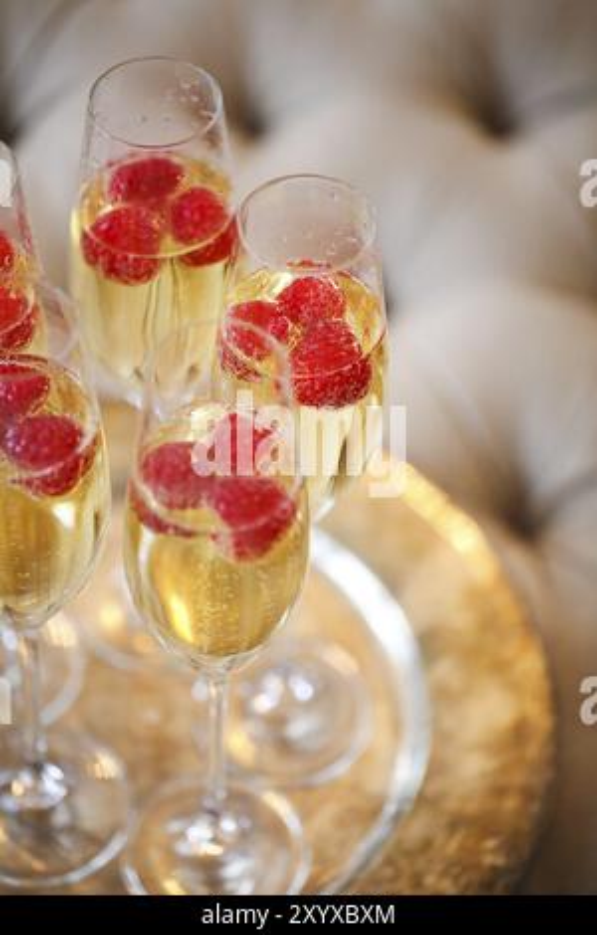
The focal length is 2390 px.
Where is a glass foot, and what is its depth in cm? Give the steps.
Location: (215, 844)
Edges: (128, 846), (303, 844)
Apparent size = √((303 - 128)² + (846 - 844)²) = 175 px
Physical size ≈ 6.1 cm
Depth = focal length · physical size / apparent size = 2390 · 6.1 / 175 = 83.3 cm
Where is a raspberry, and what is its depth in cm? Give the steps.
Location: (329, 367)
Edges: (327, 323), (335, 408)
Apparent size = √((335 - 327)² + (408 - 323)²) = 85 px
Physical size ≈ 2.8 cm
Depth = focal length · physical size / apparent size = 2390 · 2.8 / 85 = 78.7 cm
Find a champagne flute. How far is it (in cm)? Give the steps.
Location: (144, 255)
Edges: (108, 661), (162, 58)
Apparent size = √((162 - 108)² + (661 - 58)²) = 605 px
Physical size ≈ 20.7 cm
Depth = focal length · physical size / apparent size = 2390 · 20.7 / 605 = 81.8 cm
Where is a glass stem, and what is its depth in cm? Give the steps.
Location: (217, 741)
Edges: (215, 814), (217, 673)
Apparent size = √((217 - 215)² + (814 - 673)²) = 141 px
Physical size ≈ 4.8 cm
Depth = focal length · physical size / apparent size = 2390 · 4.8 / 141 = 81.4 cm
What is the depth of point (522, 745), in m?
0.84
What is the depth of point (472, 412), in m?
0.99
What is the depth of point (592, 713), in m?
0.90
